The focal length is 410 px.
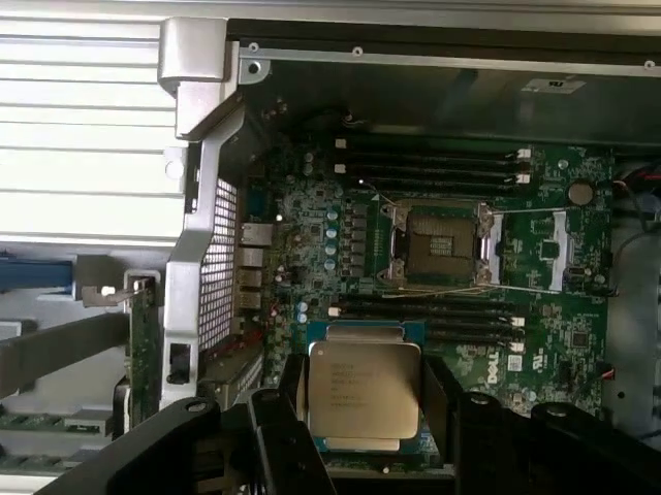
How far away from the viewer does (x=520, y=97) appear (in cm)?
25.2

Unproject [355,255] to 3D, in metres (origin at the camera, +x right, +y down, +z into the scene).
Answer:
(0.022, 0.002, 0.343)

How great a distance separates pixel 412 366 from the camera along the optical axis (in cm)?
14.3

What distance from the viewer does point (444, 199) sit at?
34.3 cm

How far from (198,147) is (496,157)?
24.5 cm

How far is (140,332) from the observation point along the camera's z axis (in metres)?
0.30

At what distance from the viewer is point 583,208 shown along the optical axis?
1.117 ft

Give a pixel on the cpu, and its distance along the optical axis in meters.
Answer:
(364, 394), 0.142 meters

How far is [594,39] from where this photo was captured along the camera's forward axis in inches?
7.53

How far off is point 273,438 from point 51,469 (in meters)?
0.38

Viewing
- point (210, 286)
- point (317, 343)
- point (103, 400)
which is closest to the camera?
point (317, 343)

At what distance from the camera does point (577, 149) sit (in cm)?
34.1

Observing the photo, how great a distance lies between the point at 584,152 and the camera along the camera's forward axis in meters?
0.34

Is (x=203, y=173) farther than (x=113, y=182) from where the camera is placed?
No

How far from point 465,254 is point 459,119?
0.11 meters

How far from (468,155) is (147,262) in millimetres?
298

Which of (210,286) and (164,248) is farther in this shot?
(164,248)

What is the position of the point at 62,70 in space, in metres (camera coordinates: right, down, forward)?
(-0.249, -0.170, 0.374)
